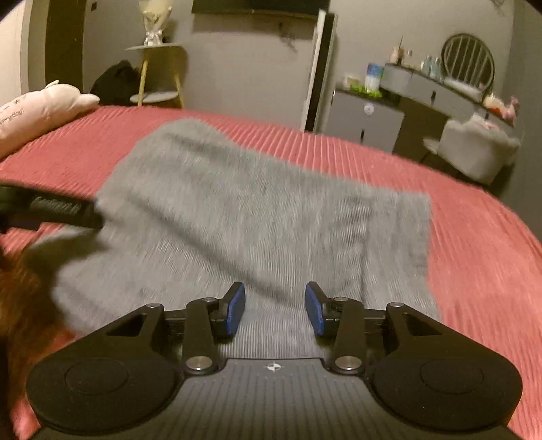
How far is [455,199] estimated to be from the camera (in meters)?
0.398

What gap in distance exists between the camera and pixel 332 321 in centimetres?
9.5

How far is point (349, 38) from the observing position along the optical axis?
4.026ft

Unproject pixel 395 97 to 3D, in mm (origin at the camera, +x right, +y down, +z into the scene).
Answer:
(674, -752, 1172)

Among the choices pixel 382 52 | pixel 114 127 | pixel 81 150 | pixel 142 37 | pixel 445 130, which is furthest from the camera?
pixel 142 37

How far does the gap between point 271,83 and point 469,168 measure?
142.6 centimetres

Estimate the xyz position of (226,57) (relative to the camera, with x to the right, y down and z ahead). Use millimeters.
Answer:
(-371, -1309, 1550)

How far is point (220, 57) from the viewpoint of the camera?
155.8 cm

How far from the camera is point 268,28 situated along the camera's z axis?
4.467ft

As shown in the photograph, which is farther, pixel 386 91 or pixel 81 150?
pixel 386 91

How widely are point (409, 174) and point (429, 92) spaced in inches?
40.76

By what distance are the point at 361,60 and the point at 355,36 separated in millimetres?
179

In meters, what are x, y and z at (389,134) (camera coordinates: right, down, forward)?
(0.628, -0.535, 1.233)

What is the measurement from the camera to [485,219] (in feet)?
1.198

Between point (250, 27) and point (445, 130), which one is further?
point (250, 27)

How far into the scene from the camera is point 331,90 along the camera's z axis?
1422 mm

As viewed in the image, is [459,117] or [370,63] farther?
[370,63]

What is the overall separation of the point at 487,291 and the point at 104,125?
2.580 feet

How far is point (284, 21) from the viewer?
1.309 metres

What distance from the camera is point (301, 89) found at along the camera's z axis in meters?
1.606

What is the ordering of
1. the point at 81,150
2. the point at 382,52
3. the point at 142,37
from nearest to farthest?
the point at 81,150 < the point at 382,52 < the point at 142,37

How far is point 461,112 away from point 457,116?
36 mm

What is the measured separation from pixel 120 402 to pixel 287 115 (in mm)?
1932
